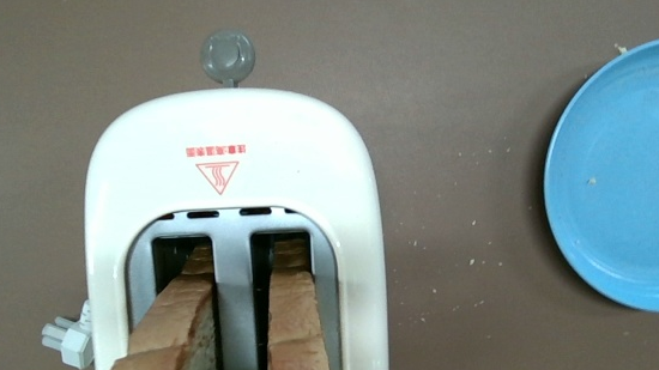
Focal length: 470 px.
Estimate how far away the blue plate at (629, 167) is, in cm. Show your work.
Physical size ≈ 18.3 cm
Edges: (628, 52), (628, 304)
Size in pixels = 304 − 52 = 252 px
Depth = focal length × physical size / size in pixels = 470 × 18.3 / 252 = 34.1 cm
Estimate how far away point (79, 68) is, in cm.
33.7
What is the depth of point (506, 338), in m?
0.37
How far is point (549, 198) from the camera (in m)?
0.33
